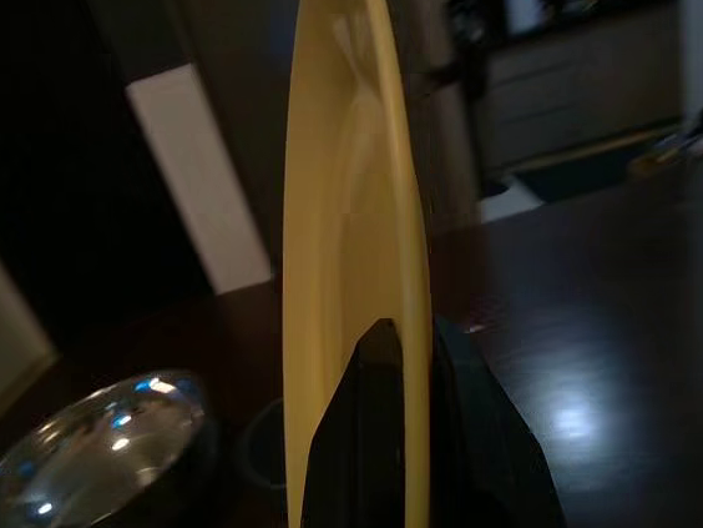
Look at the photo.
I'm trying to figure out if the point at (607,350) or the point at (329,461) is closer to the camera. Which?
point at (329,461)
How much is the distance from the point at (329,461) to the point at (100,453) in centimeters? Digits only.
39.0
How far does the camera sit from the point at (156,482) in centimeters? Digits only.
31.4
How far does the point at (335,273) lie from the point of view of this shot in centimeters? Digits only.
19.0
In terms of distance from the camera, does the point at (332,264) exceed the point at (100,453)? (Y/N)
N.
